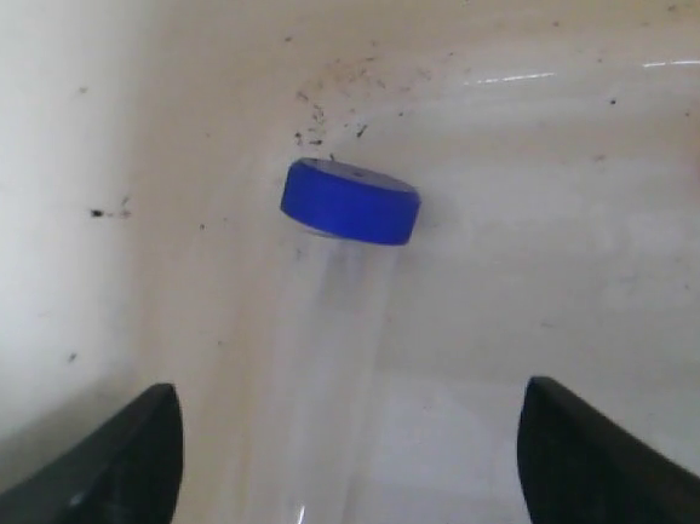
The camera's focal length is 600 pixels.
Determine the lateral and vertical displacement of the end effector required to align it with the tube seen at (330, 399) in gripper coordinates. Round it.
left 1 cm, down 3 cm
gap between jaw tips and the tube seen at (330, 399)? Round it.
6 cm
